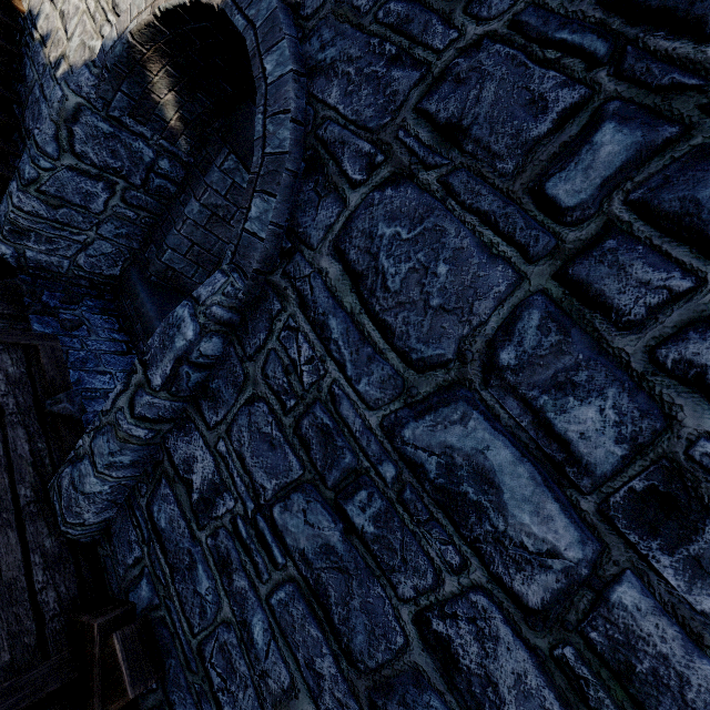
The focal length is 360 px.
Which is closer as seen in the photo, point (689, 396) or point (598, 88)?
point (689, 396)

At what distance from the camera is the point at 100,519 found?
8.86ft

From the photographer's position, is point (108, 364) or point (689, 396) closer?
point (689, 396)

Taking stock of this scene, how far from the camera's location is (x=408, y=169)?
1695 millimetres

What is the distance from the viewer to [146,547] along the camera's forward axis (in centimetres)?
250

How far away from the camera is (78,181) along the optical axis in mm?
3848

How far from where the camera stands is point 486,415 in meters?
1.43

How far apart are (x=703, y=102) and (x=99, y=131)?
472 centimetres

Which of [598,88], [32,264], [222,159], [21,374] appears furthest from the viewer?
[32,264]

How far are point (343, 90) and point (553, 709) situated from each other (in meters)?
2.87

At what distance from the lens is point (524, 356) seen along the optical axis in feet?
4.51

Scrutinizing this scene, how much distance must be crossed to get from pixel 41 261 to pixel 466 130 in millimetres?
5013

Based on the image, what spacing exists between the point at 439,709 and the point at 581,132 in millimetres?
2319

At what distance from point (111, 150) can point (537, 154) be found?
14.2ft

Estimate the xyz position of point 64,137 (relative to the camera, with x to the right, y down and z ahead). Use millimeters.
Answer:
(-2879, -2164, 3523)

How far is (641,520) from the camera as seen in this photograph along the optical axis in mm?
1156

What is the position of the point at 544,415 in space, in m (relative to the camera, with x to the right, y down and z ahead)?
(0.70, 0.23, 1.32)

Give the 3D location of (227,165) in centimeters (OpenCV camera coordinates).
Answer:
(-143, -213, 399)

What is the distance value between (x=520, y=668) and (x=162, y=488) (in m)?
2.28

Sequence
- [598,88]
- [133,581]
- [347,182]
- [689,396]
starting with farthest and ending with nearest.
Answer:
1. [133,581]
2. [347,182]
3. [598,88]
4. [689,396]

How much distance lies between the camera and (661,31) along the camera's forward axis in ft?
4.06

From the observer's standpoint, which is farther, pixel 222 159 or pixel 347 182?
pixel 222 159

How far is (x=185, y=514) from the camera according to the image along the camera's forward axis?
2.32 meters
